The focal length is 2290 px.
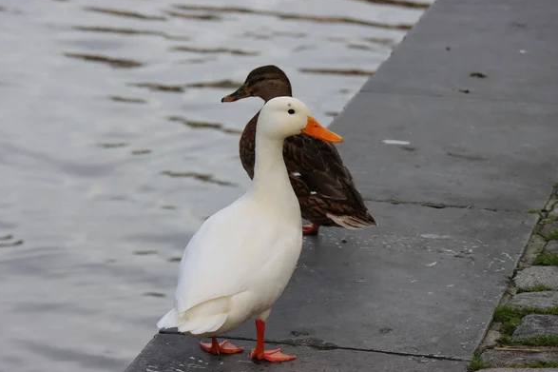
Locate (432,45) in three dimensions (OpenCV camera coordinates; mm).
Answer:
(1154, -1061, 17296)

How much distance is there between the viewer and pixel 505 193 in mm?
12101

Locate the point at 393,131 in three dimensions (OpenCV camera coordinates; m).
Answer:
(0.69, -0.33, 13.87)

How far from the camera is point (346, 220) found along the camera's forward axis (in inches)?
424

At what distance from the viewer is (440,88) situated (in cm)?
1539

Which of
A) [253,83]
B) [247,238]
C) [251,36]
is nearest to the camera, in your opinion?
[247,238]

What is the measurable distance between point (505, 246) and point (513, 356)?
7.32ft

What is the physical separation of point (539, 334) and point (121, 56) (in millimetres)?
11938

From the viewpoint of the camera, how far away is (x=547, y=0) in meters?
19.6

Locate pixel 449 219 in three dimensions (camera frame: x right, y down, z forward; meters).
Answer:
(0.85, 0.17, 11.44)

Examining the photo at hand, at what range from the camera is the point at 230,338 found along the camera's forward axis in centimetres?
918

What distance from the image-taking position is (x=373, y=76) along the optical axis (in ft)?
52.5

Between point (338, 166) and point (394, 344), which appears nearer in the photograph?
point (394, 344)

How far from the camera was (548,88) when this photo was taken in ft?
50.1

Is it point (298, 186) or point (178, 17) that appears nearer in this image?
point (298, 186)

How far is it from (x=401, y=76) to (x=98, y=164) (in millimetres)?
2190

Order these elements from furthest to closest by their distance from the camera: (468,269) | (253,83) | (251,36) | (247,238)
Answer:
1. (251,36)
2. (253,83)
3. (468,269)
4. (247,238)

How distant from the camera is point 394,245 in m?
10.9

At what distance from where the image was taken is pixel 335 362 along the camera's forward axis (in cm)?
863

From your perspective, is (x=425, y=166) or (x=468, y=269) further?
(x=425, y=166)

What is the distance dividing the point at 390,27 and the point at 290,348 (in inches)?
563

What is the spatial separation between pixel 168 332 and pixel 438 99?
6.21 m

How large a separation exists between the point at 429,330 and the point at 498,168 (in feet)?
12.2
